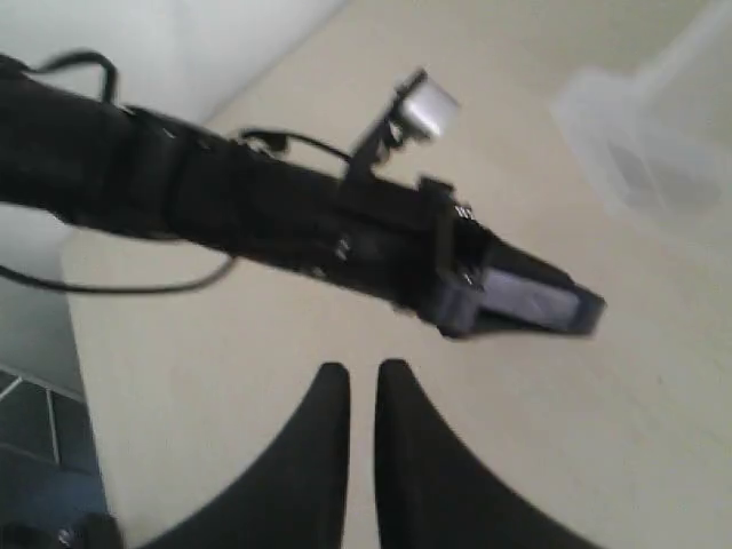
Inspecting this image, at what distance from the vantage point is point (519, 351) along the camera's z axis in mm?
338

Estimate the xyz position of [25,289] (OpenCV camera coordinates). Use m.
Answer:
(-0.387, 0.045, 0.654)

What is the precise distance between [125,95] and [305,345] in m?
0.406

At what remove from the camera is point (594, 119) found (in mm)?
412

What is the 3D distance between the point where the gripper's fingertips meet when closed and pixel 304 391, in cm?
28.6

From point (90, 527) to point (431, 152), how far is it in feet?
1.220

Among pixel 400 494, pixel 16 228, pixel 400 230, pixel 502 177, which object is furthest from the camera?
pixel 16 228

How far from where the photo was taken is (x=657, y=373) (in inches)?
11.66

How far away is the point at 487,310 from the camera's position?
0.808 feet

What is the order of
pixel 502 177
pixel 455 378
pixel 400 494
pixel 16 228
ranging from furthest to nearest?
pixel 16 228 > pixel 502 177 > pixel 455 378 > pixel 400 494

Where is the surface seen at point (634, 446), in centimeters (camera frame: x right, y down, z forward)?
(13.4, 9.7, 28.2)

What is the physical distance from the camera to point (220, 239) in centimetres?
25.0

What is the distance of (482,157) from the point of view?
44.3 centimetres

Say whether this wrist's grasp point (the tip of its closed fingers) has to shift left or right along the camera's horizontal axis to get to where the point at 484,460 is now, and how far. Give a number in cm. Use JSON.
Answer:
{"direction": "right", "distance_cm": 6.7}

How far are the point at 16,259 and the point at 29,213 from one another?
59 mm

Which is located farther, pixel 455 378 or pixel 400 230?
pixel 455 378

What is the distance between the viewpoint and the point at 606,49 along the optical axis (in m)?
0.445

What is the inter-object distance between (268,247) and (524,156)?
0.817 feet

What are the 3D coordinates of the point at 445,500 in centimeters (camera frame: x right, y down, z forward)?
(1.0, 3.0, 6.9)

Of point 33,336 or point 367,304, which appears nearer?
point 367,304

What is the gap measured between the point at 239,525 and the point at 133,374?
476 mm

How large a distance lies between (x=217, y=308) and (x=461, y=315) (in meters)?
0.308

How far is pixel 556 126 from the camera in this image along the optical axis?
0.425 metres

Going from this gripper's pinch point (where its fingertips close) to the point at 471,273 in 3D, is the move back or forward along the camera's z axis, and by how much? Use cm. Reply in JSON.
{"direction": "forward", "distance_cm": 11.5}

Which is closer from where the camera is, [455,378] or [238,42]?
[455,378]

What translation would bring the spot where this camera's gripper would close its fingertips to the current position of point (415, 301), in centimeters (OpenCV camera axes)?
(2.3, -1.0, 12.4)

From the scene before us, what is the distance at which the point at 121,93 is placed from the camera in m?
0.642
